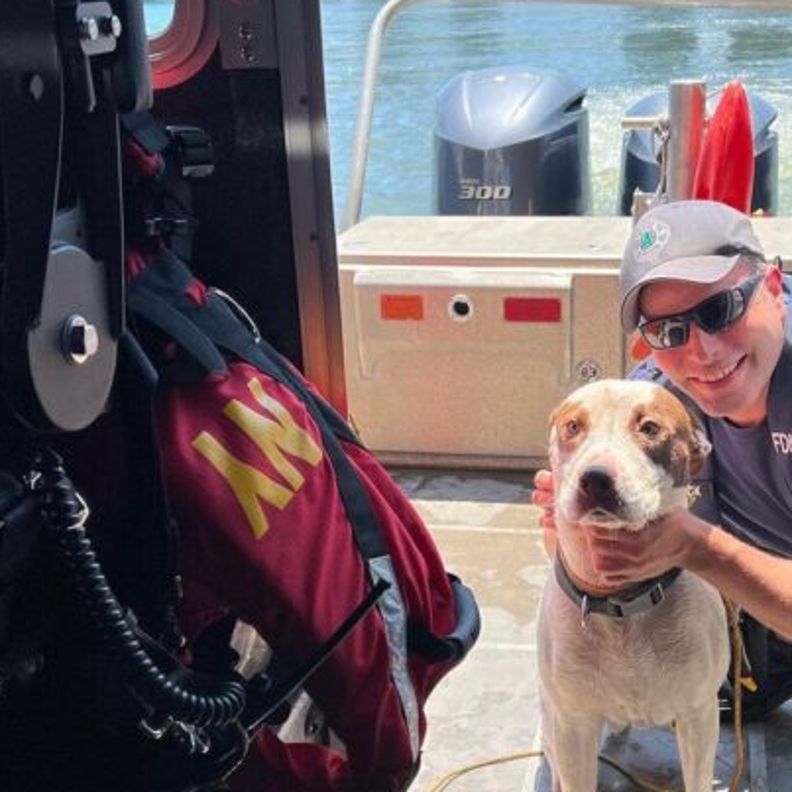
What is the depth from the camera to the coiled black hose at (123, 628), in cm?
103.1
